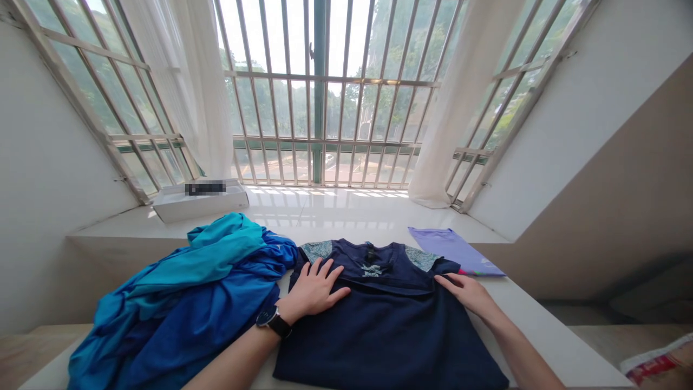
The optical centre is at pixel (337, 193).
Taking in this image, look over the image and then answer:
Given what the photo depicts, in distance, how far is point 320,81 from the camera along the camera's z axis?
91.3 centimetres

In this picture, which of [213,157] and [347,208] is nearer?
[213,157]

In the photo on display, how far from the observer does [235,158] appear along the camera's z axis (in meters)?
1.158

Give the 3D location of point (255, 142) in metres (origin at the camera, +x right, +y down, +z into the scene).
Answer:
(-0.531, -0.445, 1.091)

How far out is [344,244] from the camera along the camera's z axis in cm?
54.9

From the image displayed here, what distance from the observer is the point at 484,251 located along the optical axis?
143.4 centimetres

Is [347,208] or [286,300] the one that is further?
[347,208]

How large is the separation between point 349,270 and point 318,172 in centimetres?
97.2

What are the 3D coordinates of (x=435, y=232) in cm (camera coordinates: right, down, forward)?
(36.1, 18.6, 61.9)

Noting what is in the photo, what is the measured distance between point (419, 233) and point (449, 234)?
0.103m

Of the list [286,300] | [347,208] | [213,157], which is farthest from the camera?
[347,208]

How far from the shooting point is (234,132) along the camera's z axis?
100.6 centimetres

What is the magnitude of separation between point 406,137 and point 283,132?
0.817 metres

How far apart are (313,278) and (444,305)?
292mm

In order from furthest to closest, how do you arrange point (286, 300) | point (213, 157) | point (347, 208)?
1. point (347, 208)
2. point (213, 157)
3. point (286, 300)

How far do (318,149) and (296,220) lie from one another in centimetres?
87.6

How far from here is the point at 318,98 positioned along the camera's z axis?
3.226ft

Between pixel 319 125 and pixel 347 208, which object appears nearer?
pixel 319 125

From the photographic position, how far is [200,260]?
1.119 feet

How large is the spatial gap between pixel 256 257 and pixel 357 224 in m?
1.186

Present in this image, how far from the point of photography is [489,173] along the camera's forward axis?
0.808 m

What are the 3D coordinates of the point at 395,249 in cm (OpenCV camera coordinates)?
(18.6, 23.2, 53.4)

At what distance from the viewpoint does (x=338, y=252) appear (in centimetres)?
51.1
